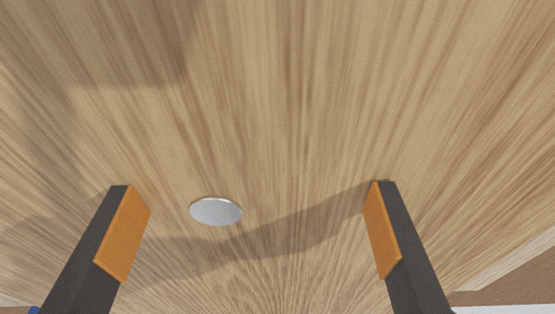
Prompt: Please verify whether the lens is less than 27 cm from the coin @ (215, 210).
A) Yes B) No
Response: A) Yes

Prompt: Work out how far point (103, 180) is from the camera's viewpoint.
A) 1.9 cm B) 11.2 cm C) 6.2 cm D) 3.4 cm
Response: B) 11.2 cm

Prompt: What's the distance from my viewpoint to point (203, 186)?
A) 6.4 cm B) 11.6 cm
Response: B) 11.6 cm

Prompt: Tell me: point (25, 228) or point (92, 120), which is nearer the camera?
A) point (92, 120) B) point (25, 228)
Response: A) point (92, 120)

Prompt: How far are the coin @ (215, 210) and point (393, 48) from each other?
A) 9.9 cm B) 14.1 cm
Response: A) 9.9 cm

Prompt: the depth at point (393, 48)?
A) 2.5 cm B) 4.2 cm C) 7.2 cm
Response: C) 7.2 cm

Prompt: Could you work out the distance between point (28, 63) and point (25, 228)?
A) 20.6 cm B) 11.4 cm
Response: B) 11.4 cm

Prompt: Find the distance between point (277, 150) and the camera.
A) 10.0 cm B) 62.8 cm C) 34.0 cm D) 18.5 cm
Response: A) 10.0 cm

